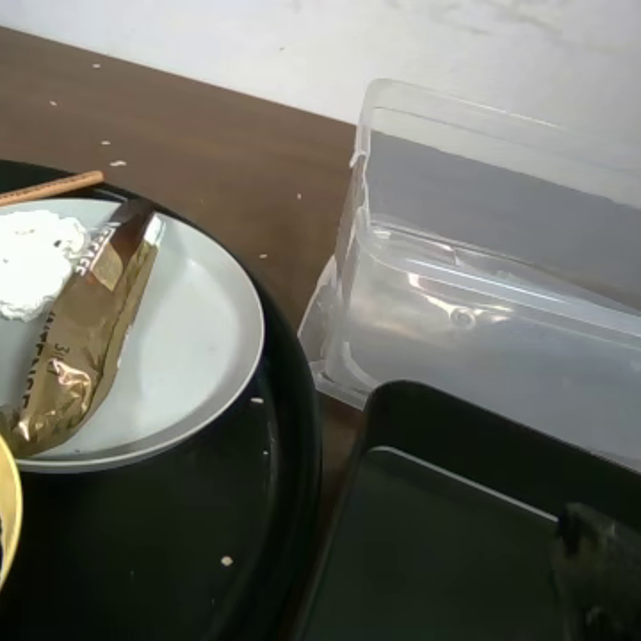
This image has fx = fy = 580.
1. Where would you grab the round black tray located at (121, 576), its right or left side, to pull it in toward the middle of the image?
right
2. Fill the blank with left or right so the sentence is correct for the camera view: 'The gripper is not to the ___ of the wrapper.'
left
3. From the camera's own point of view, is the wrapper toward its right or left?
left
